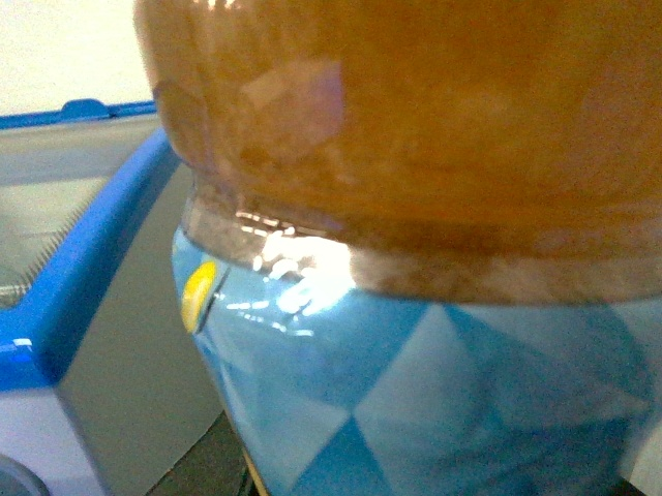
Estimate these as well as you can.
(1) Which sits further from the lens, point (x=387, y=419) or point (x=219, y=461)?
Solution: point (x=387, y=419)
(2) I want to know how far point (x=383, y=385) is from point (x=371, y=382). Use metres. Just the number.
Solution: 0.005
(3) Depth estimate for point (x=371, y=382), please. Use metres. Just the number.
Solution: 0.155
